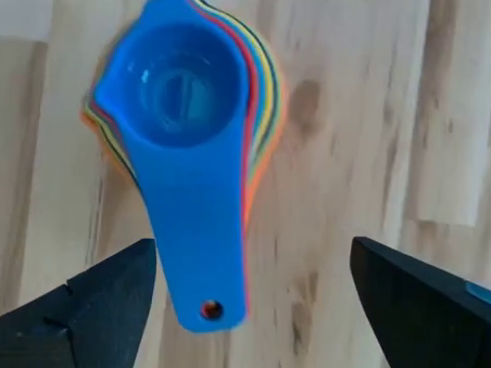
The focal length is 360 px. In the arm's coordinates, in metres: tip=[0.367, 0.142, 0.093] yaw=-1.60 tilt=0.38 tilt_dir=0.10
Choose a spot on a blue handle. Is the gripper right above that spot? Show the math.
Blue handle: at (194, 271)
Going straight down, the gripper lands at: (251, 226)
Gap right in the picture ≈ -0.025 m
Gap up in the picture ≈ -0.014 m
Picture right, in the arm's axes = (cos(yaw), sin(yaw)) = (cos(-1.60), sin(-1.60)) = (-0.029, -1.000)
Picture up, in the arm's axes = (-sin(yaw), cos(yaw)) = (1.000, -0.029)
Move = gap right · picture right + gap up · picture up = -0.025 · (-0.029, -1.000) + (-0.014) · (1.000, -0.029) = (-0.013, 0.025) m
Target = tip + move = (0.367, 0.142) + (-0.013, 0.025) = (0.354, 0.167) m
Length of the move = √((-0.013)² + 0.025²) = 0.028 m
Lined up (within 0.02 m)? 0.028 ≥ 0.02, so no
